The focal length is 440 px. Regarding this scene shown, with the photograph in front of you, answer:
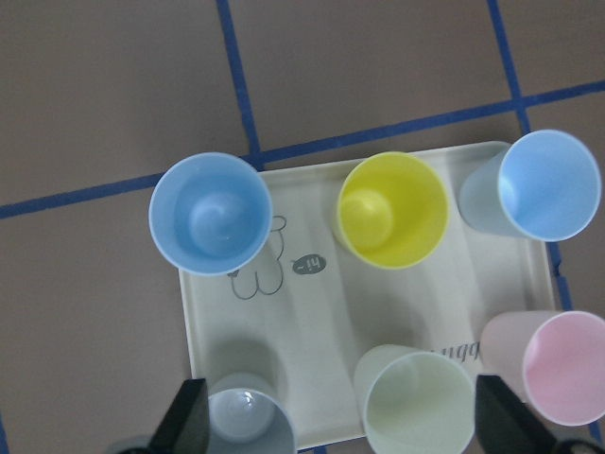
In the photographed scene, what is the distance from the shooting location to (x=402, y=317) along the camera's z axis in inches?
14.58

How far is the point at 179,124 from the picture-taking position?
360 millimetres

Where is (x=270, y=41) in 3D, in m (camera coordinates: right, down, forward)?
(-0.029, -0.159, 0.372)

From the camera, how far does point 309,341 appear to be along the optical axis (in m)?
0.361

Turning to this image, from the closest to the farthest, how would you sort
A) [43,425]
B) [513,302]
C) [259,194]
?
[259,194] → [43,425] → [513,302]

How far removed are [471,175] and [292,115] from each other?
6.12 inches

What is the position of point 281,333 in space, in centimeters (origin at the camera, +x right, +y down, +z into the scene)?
(-2.0, 8.6, 35.9)

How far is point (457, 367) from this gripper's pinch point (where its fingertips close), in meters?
0.159

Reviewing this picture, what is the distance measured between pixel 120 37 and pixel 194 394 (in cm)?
32.7

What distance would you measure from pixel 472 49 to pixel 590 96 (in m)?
0.122

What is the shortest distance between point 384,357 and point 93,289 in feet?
0.753

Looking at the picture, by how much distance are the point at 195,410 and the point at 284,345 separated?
0.234 m

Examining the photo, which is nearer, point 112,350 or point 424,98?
point 112,350

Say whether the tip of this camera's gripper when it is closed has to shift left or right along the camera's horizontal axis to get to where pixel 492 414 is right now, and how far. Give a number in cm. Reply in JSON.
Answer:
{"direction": "right", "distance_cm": 4.4}

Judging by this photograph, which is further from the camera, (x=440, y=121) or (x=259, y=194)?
(x=440, y=121)

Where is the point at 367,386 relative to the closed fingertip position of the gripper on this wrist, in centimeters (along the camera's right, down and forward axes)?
(2.8, 4.6, 12.9)

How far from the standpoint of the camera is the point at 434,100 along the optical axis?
387 mm

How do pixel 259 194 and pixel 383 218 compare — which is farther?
pixel 383 218

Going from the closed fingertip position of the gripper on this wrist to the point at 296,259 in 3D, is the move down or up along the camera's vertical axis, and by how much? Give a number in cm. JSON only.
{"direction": "up", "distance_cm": 3.2}

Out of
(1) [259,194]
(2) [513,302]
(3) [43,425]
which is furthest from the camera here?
(2) [513,302]

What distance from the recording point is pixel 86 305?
1.130 ft

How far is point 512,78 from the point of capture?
15.65 inches

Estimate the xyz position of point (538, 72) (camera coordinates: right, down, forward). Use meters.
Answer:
(0.214, -0.143, 0.401)

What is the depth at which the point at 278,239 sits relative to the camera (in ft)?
1.190

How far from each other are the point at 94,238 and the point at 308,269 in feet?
0.567

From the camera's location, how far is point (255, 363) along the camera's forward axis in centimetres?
35.6

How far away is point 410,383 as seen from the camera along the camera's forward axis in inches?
13.69
